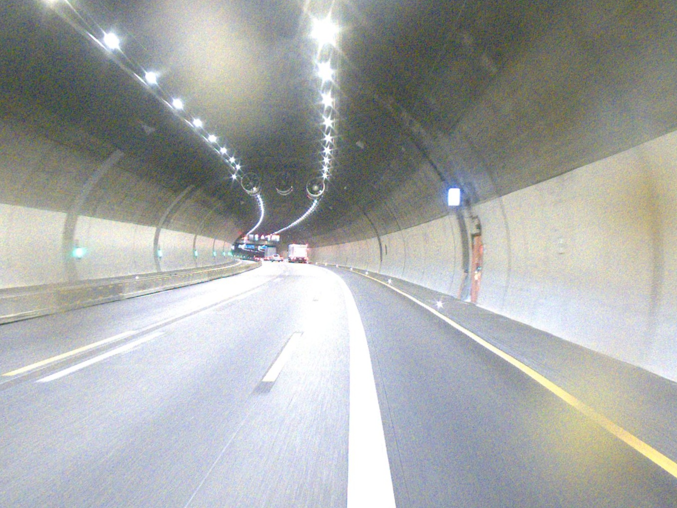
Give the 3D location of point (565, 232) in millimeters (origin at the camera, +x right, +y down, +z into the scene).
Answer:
(4493, -405, 15710)

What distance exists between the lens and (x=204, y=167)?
174ft

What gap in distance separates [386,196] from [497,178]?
90.5 feet

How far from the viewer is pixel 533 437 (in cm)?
698

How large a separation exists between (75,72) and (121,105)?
217 inches

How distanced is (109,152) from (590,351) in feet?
92.0

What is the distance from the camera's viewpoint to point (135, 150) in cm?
3883

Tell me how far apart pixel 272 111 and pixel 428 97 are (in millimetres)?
18405

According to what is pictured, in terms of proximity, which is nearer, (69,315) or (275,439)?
(275,439)

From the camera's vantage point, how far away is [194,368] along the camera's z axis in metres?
11.2

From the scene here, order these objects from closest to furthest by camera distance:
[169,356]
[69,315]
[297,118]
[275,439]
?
[275,439]
[169,356]
[69,315]
[297,118]

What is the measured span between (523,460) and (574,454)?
0.57 m

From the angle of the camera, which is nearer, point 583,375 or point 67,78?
point 583,375

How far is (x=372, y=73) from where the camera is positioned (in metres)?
23.9

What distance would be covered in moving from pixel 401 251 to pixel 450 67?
36.6 meters

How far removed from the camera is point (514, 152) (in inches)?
688

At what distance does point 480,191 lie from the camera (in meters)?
23.3

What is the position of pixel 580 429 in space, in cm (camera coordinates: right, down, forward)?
(223, 154, 731)

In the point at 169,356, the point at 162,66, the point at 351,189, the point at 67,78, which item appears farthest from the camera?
the point at 351,189

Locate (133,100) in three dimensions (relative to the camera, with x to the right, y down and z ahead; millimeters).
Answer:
(-7920, -5659, 31600)

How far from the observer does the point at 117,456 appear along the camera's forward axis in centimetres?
624

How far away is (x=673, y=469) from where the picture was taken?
19.4 feet

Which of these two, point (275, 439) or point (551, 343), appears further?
point (551, 343)
